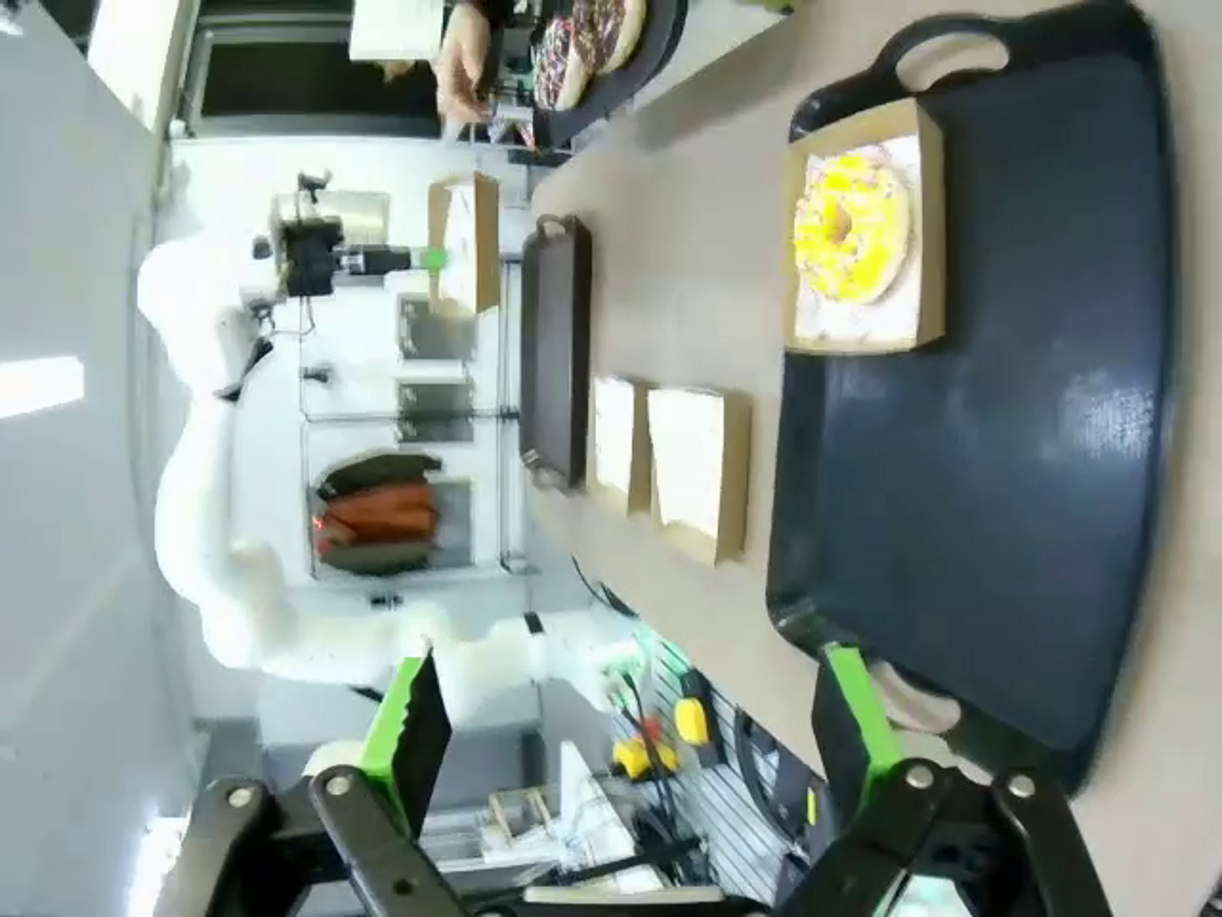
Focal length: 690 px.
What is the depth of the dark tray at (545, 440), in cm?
106.6
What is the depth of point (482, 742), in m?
4.85
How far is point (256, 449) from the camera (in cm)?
407.4
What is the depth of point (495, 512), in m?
4.69
